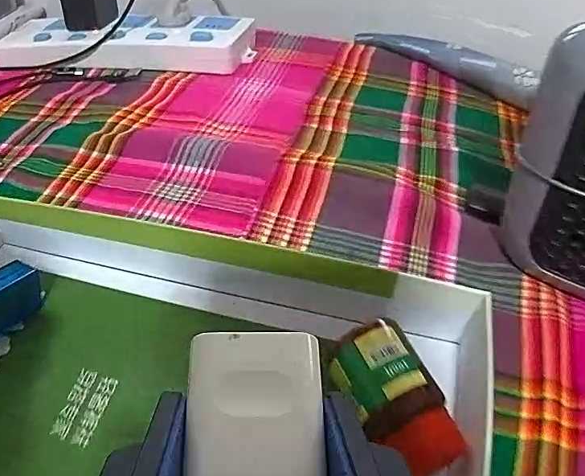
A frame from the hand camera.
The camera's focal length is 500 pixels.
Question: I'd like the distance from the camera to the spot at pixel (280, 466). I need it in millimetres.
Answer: 99

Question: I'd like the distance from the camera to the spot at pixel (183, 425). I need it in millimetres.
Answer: 104

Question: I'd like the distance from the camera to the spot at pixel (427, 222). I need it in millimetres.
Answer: 257

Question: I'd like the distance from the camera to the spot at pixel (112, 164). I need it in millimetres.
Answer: 287

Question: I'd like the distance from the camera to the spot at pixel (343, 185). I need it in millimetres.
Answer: 272

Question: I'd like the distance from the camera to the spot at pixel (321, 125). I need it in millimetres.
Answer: 330

